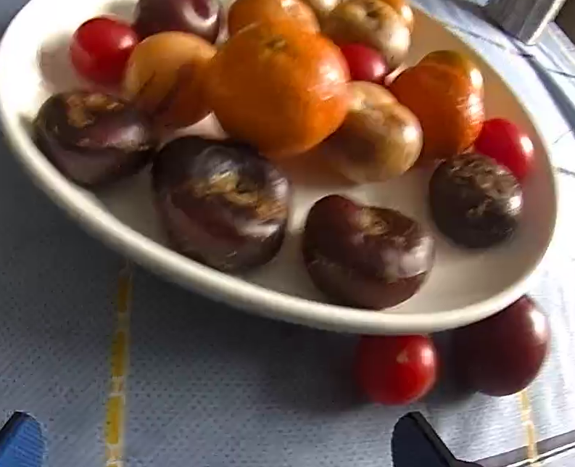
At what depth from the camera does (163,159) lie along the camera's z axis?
128 mm

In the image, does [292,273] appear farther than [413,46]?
No

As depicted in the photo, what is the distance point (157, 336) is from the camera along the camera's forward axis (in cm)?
13.1

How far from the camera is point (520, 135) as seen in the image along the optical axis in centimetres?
18.9

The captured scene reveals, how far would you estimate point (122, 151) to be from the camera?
4.82 inches

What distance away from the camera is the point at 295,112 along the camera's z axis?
0.431 feet

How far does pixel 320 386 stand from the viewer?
0.137 m

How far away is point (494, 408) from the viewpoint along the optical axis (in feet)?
0.497

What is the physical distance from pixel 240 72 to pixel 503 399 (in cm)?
15.3

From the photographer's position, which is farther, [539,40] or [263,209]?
[539,40]

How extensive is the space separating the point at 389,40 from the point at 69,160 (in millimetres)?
160

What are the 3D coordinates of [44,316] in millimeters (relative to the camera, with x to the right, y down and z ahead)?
(-76, 25, 123)

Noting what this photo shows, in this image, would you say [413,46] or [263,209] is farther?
[413,46]

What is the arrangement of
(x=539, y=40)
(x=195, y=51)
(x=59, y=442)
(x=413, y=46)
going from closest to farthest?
(x=59, y=442), (x=195, y=51), (x=413, y=46), (x=539, y=40)

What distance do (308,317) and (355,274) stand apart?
25 millimetres

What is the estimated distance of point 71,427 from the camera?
0.107 m

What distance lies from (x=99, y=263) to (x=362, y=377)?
0.093 metres

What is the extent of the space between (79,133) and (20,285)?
0.055 m

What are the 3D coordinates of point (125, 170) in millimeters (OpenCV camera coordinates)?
(-47, -20, 126)

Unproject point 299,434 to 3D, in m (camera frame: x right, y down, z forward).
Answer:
(0.005, 0.060, 0.126)

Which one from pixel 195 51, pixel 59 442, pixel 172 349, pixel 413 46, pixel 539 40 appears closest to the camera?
pixel 59 442

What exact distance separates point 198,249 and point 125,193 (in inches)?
1.24

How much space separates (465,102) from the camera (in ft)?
0.579
